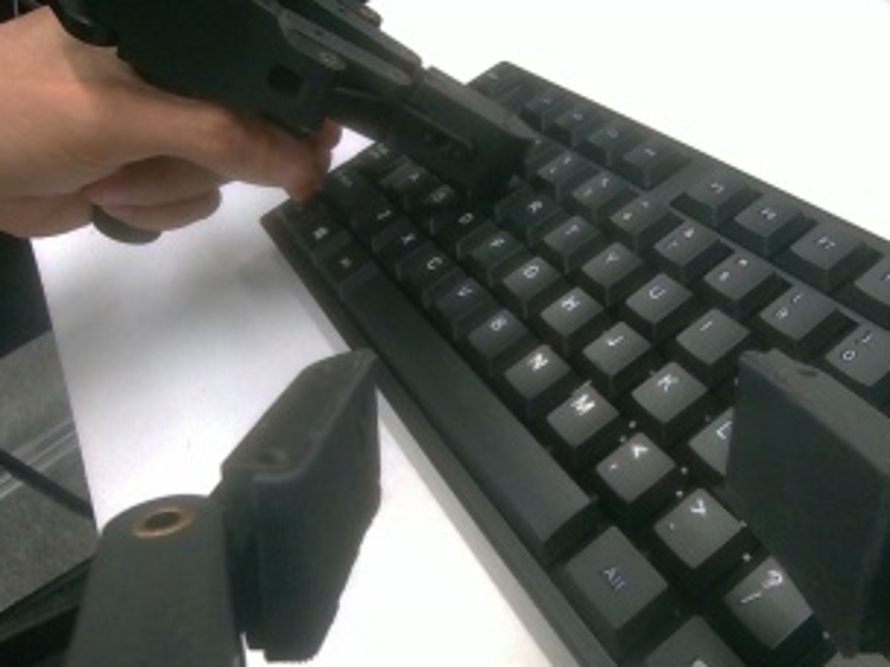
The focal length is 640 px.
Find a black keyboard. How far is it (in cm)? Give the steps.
Location: (560, 305)
Edge pixels: (486, 536), (885, 243)
Size in the image = sqrt((885 - 486)^2 + (536 - 243)^2) = 495 px
Real size: about 12.6 cm
Distance = focal length * real size / size in the image = 640 * 12.6 / 495 = 16.3 cm
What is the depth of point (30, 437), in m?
1.18
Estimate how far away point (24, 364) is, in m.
1.33
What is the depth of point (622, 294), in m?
0.18
